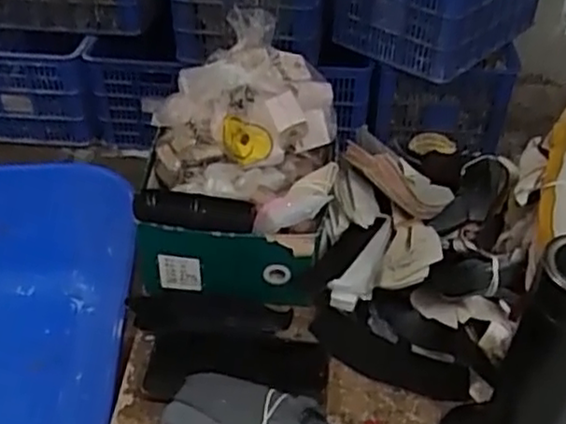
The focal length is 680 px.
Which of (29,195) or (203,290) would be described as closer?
(203,290)

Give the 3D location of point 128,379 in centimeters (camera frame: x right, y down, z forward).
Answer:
(-13.8, 15.0, 61.1)

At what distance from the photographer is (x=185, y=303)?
2.220ft

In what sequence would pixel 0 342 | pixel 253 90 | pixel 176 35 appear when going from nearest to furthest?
pixel 253 90 < pixel 0 342 < pixel 176 35

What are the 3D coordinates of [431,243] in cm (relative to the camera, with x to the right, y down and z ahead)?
(15.2, 3.2, 69.0)

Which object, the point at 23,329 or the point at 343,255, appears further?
the point at 23,329

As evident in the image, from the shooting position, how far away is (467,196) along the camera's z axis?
0.746 m

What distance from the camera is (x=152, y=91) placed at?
77.80 inches

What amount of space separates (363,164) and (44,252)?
543 mm

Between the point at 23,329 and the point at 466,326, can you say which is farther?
the point at 23,329

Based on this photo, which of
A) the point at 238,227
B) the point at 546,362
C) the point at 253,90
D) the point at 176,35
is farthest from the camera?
the point at 176,35

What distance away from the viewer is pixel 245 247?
0.643m

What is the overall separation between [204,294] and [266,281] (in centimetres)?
6.4

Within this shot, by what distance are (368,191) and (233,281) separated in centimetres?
19.1

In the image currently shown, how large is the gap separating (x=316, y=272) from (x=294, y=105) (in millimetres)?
178

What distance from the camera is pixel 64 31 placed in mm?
1926

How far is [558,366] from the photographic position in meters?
0.467

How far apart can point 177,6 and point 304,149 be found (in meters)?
1.260

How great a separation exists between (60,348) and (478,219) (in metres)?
0.594

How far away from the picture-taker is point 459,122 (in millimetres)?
2272

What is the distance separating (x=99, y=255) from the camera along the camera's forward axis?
3.246 ft

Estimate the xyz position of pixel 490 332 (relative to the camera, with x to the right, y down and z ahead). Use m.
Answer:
(0.199, 0.116, 0.642)

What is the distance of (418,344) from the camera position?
64.6 centimetres
